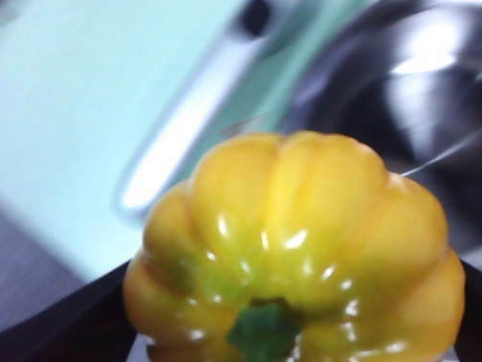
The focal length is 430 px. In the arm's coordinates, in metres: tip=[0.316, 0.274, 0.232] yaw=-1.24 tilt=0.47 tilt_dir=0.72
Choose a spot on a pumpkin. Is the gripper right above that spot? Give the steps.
Pumpkin: pixel (295, 265)
Going straight down, the gripper lands at: (295, 267)
Offset right in the image ≈ 0.008 m
Offset up in the image ≈ 0.008 m
Image right, in the arm's axes = (cos(yaw), sin(yaw)) = (cos(-1.24), sin(-1.24)) = (0.325, -0.946)
Image up, in the arm's axes = (-sin(yaw), cos(yaw)) = (0.946, 0.325)
Move = offset right × image right + offset up × image up = 0.008 × (0.325, -0.946) + 0.008 × (0.946, 0.325) = (0.010, -0.005) m
Goal = tip + move = (0.316, 0.274) + (0.010, -0.005) = (0.326, 0.269) m
Length of the move = √(0.010² + (-0.005)²) = 0.011 m
Lined up (within 0.02 m)? 0.011 < 0.02, so yes
